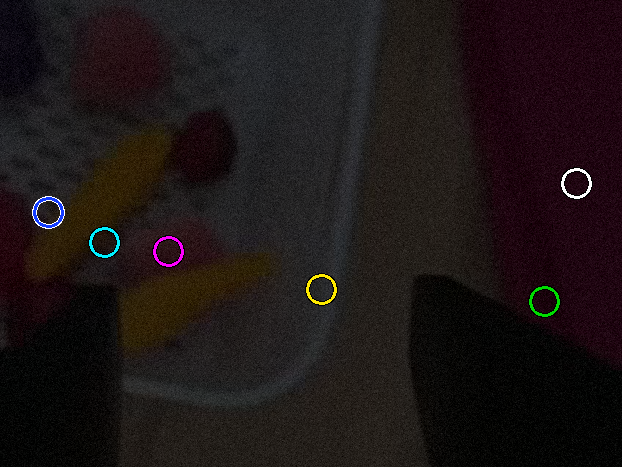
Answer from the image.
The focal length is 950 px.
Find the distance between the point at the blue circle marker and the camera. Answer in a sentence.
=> From the viewpoint of this photo, the point at the blue circle marker is 28 centimetres away.
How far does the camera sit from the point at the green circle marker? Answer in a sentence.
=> Relative to the camera, the point at the green circle marker sits at a depth of 31 centimetres.
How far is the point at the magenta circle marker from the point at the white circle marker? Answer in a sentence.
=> The vector from the point at the magenta circle marker to the point at the white circle marker has a length of 14 centimetres.
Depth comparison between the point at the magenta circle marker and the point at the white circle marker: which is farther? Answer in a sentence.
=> Ranking the point at the magenta circle marker and the point at the white circle marker by depth, the farther comes out as the point at the white circle marker.
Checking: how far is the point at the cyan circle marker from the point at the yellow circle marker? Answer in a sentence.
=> Taking depth into account, the point at the cyan circle marker and the point at the yellow circle marker are 9 centimetres apart.
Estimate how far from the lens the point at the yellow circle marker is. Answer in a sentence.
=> From the lens, the point at the yellow circle marker is about 22 centimetres away.
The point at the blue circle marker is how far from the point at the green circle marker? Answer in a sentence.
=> The Euclidean distance from the point at the green circle marker to the point at the blue circle marker measures 16 centimetres.
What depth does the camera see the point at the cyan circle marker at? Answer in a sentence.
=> The z-distance from the camera to the point at the cyan circle marker is 28 centimetres.
